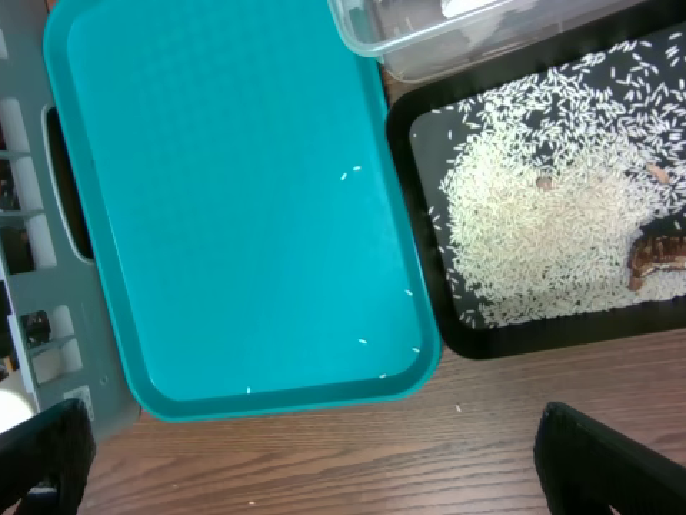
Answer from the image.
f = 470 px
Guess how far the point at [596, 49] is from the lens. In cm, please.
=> ~30.5 cm
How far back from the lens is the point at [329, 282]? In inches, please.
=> ~14.9 in
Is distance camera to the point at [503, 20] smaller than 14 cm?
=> Nope
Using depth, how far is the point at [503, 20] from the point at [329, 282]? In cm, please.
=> ~21.7 cm
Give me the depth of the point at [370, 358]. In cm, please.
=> ~37.6 cm
